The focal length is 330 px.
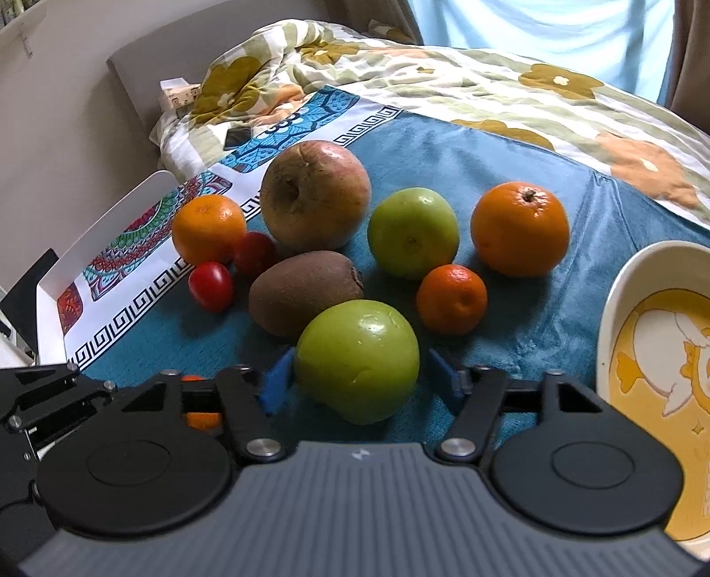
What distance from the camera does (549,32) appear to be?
943 millimetres

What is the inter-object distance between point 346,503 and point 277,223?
0.176m

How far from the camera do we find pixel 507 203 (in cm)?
16.6

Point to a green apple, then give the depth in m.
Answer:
(357, 360), 0.125 m

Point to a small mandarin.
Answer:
[451, 300]

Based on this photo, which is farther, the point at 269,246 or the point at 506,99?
the point at 506,99

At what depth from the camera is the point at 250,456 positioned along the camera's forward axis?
55 millimetres

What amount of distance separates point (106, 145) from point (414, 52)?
1201 millimetres

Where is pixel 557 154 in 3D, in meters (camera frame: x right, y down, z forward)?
(0.190, -0.114, 0.260)

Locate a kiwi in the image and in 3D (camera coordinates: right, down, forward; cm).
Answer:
[304, 291], at (-2.8, 0.9, 16.6)

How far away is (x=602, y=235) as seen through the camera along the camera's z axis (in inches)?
7.59

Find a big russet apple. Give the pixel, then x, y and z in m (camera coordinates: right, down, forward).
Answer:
[315, 195], at (-0.024, -0.044, 0.181)

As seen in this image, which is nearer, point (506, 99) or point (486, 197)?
point (486, 197)

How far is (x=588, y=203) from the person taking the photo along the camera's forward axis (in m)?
0.215

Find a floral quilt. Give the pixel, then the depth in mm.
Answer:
(444, 80), 847 mm

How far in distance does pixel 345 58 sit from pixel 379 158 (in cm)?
100.0

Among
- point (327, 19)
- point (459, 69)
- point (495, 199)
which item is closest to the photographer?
point (495, 199)

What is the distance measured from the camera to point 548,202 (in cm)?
16.0

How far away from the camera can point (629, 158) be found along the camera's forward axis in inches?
20.21

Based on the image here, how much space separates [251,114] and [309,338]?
0.979 meters

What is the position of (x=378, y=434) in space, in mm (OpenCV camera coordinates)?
(9, 77, 145)

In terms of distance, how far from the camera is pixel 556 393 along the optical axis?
0.074 meters
